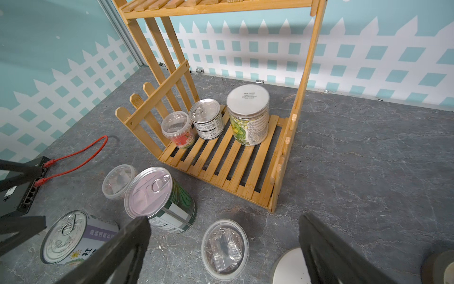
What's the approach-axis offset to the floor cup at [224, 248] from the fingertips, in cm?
7.7 cm.
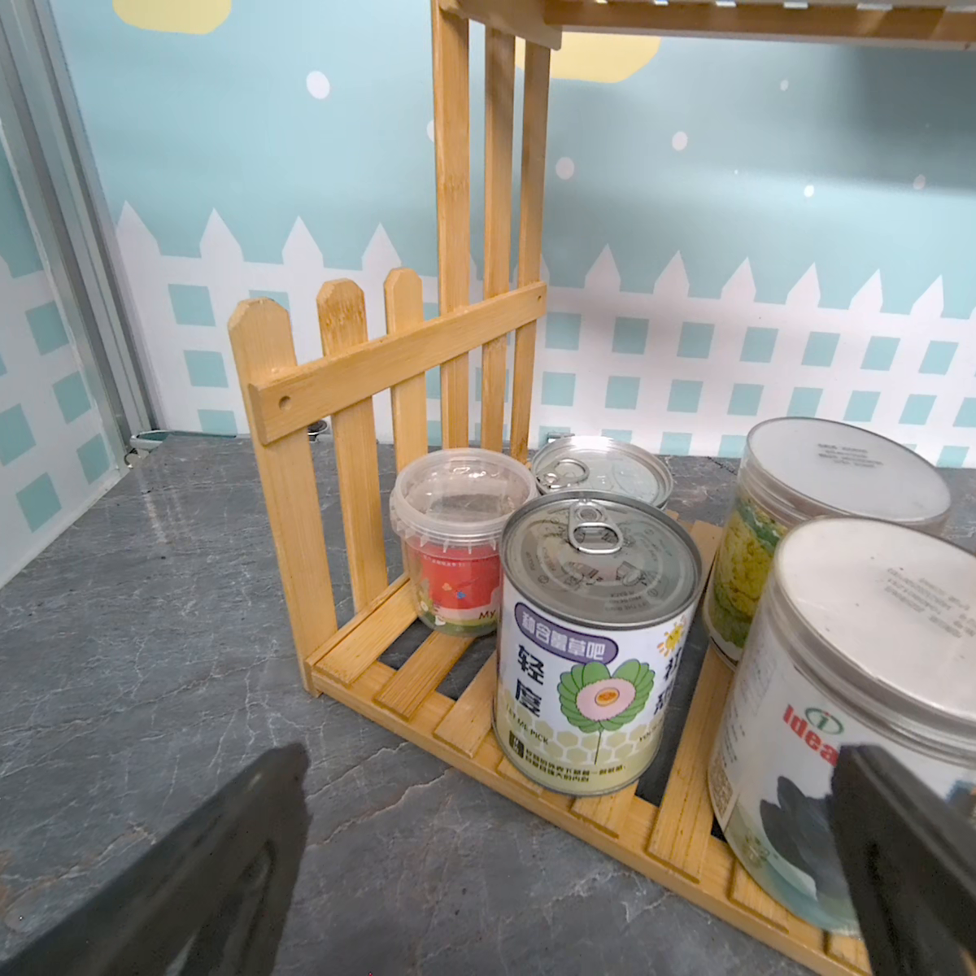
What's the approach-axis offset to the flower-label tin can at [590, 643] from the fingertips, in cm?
7.0 cm.
